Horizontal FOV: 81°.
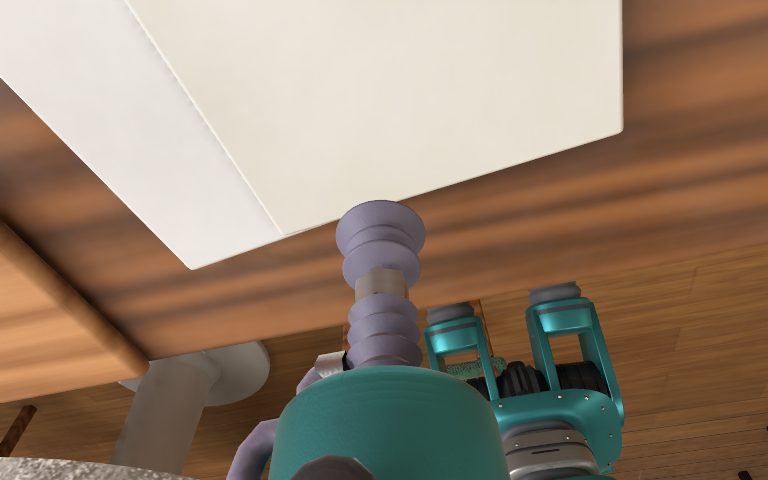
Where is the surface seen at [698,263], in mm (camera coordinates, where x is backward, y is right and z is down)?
(-1603, 1120, 84)

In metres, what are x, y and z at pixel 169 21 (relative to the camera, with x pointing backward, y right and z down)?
(-0.194, -0.092, -0.094)

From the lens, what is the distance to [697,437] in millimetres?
2492

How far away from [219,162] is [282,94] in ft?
0.196

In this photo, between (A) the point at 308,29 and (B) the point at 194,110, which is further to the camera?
(B) the point at 194,110

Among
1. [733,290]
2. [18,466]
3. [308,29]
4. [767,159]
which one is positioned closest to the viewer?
[308,29]

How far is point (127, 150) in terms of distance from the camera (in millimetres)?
242

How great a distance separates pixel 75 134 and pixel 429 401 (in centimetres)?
25.1

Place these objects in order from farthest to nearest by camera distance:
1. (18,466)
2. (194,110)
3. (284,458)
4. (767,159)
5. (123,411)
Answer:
(123,411), (18,466), (767,159), (194,110), (284,458)

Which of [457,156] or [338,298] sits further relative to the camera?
[338,298]

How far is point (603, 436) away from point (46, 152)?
0.732 m

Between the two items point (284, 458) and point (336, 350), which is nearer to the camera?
point (284, 458)

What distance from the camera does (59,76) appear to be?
21.6cm

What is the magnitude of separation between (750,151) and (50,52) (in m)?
0.380

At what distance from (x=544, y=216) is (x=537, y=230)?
0.040 ft

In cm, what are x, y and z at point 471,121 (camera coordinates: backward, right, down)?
(-22.8, 4.4, -6.0)

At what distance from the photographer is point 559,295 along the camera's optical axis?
2.422 ft

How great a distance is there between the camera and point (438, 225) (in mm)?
300

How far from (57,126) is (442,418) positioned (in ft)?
0.846

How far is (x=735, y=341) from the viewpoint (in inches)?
75.39

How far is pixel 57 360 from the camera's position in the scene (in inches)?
14.05

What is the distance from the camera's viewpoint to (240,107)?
22.0 centimetres

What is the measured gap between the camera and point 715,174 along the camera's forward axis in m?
0.279
